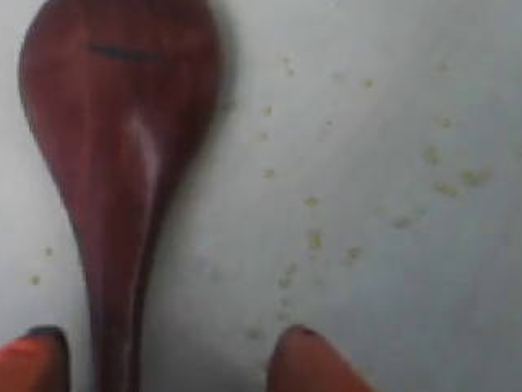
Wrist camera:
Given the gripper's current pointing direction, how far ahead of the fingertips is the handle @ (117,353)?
8 mm

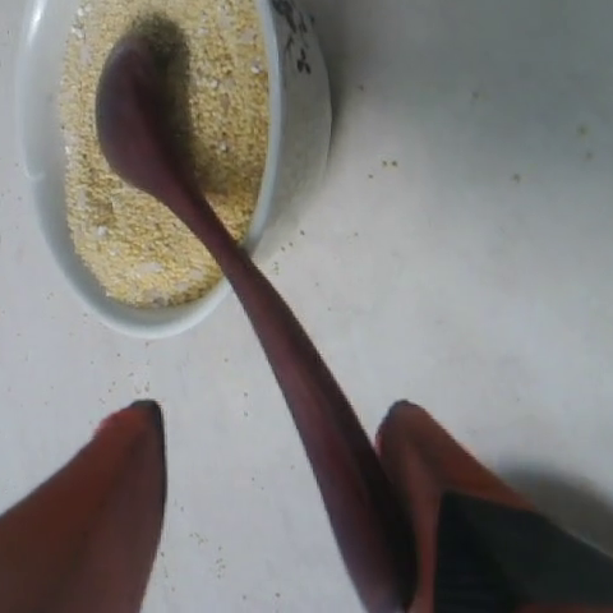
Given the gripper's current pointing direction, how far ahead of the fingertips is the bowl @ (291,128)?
45 mm

